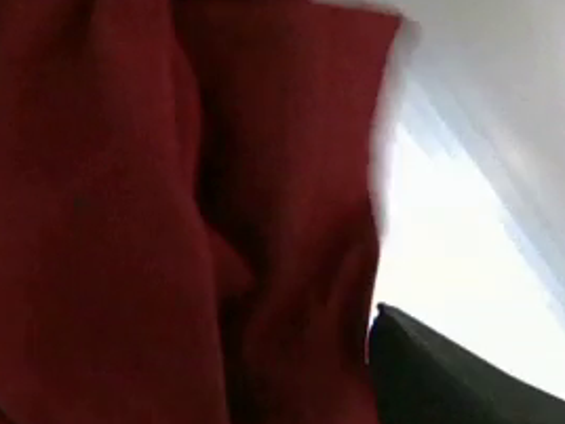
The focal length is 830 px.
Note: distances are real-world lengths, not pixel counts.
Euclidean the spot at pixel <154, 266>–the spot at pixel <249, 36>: 4 centimetres
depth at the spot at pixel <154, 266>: 13 centimetres
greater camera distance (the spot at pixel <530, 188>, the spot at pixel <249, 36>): the spot at pixel <530, 188>
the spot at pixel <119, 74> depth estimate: 12 centimetres
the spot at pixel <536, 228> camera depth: 20 centimetres
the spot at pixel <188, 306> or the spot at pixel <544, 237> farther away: the spot at pixel <544, 237>
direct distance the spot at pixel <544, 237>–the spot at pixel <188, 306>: 11 centimetres
